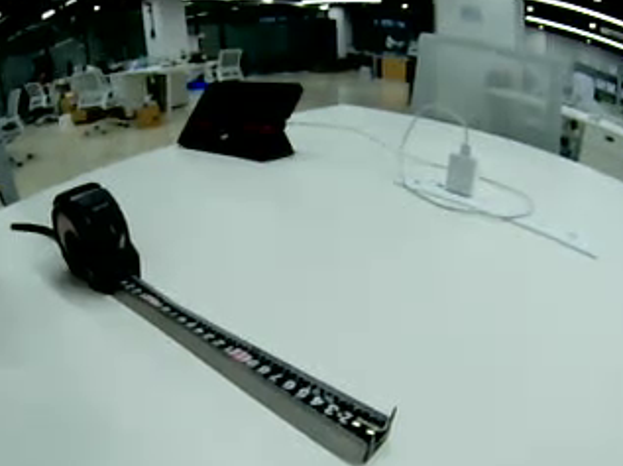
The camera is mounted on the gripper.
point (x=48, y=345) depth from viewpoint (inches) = 10.2
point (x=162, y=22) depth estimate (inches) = 196.1
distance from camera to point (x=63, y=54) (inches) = 185.8
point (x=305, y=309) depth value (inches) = 11.8
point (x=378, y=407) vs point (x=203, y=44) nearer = point (x=378, y=407)
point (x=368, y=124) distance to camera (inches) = 34.2
